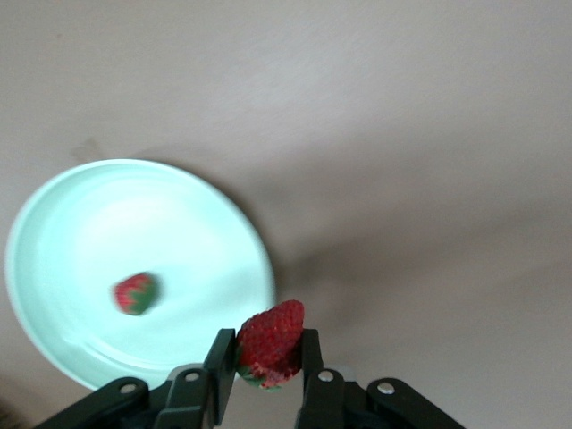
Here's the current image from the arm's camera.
Teleop here, how wide is the red strawberry seen at <269, 339> so I can set the jaws? Give it in cm.
I'd estimate 2.6 centimetres.
What is the true 3D distance from the red strawberry seen at <269, 339> to the pale mint-green plate seen at <108, 221>? Give it in cm.
approx 18.3 centimetres
What's the distance from my viewpoint to the red strawberry seen at <269, 339>? Give it in cm.
It's about 14.2 centimetres away.
From this vantage point, how far off is the pale mint-green plate? Give it in cm.
The pale mint-green plate sits about 26.3 centimetres away.
